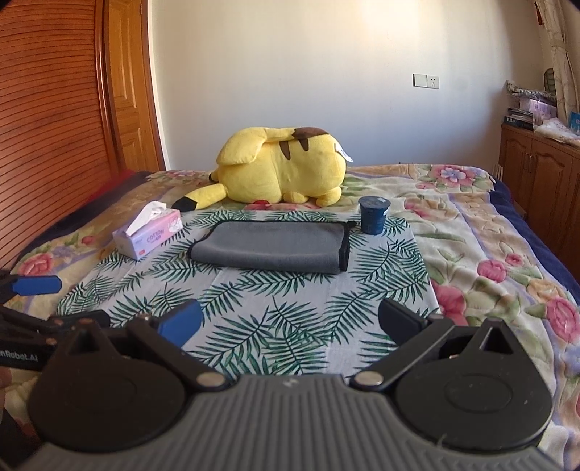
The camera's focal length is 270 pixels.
Depth reading at the floral blanket at x=484, y=270 (centimeters)? Leave out the unit.
Answer: 42.5
How long is the dark blue cup, as best you can tell (centimeters)? Leave out the unit.
Answer: 8.0
Could you tell me the width of the dark blue cup (centimeters)? Leave out the unit.
Answer: 5.2
Distance between the grey cloth at x=281, y=246 and the dark blue cup at x=373, y=207 please
(Unit: centimeters) Leave out the unit.
Answer: 19.7
